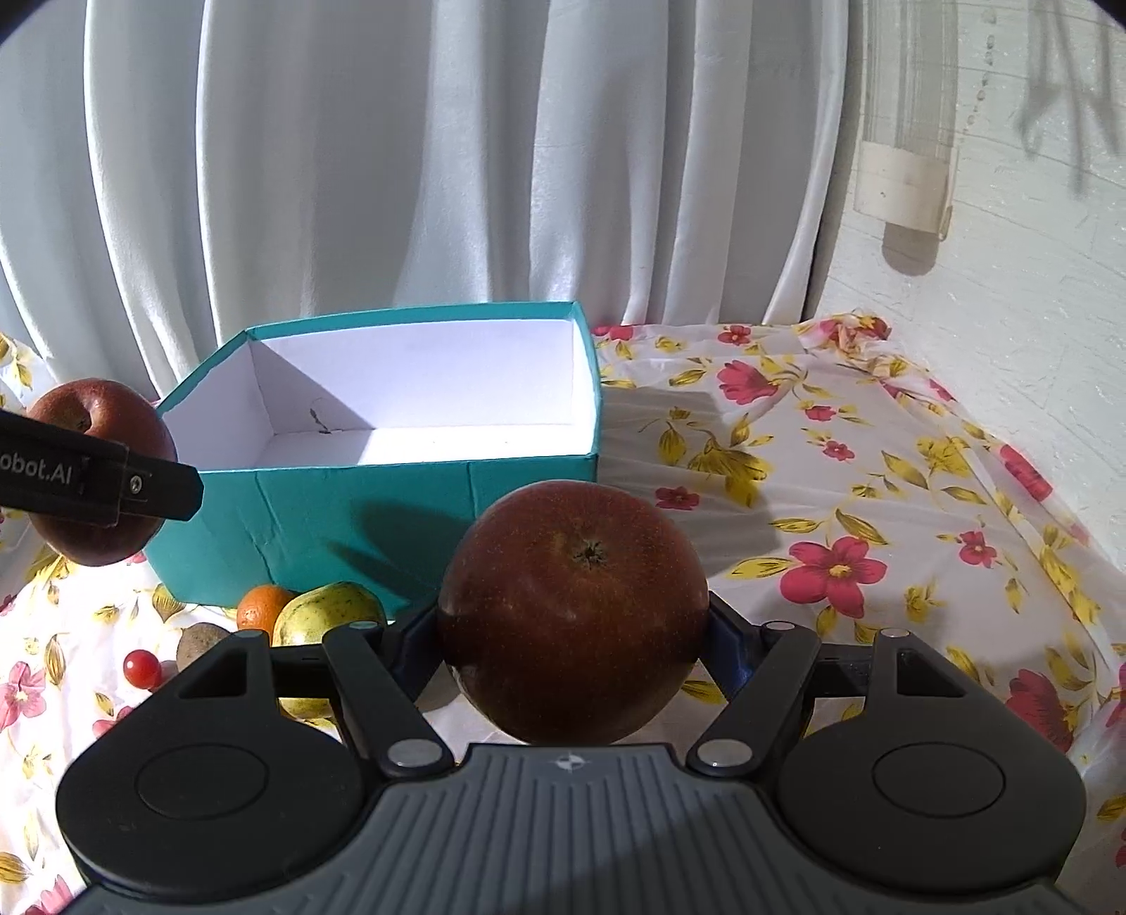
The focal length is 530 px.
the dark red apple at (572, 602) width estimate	5.7 cm.
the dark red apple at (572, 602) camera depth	9.8 cm.
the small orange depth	23.6 cm.
